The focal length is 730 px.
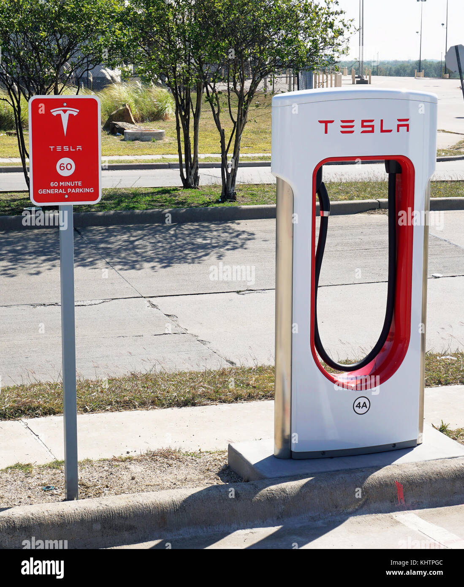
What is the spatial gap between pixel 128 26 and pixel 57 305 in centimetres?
611

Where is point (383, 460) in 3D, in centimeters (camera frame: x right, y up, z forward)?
(86, -94, 414)

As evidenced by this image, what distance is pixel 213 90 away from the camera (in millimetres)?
12211

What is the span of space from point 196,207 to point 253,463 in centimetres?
853

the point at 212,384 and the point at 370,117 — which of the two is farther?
the point at 212,384

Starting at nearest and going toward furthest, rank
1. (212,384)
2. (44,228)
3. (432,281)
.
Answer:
(212,384), (432,281), (44,228)

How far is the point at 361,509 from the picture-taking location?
393cm

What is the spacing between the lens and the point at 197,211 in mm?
11867

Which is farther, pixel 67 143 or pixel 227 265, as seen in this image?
pixel 227 265

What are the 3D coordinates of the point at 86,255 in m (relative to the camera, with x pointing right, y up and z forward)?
(-1.95, 0.51, 9.79)

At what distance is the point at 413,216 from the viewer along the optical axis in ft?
13.7

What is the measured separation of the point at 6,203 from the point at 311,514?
9980 millimetres

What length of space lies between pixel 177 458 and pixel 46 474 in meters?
0.75

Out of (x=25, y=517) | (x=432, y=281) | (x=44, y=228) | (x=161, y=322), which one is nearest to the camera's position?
(x=25, y=517)

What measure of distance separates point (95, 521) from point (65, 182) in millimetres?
1644

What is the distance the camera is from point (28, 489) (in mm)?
3934

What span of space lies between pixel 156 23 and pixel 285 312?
30.0ft

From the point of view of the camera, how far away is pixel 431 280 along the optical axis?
876 centimetres

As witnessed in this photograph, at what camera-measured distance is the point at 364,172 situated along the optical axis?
56.0ft

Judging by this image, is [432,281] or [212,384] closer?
[212,384]

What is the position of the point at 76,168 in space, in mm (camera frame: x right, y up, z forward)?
(-753, 603, 3539)

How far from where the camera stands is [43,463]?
14.0ft

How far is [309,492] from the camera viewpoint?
12.6 feet
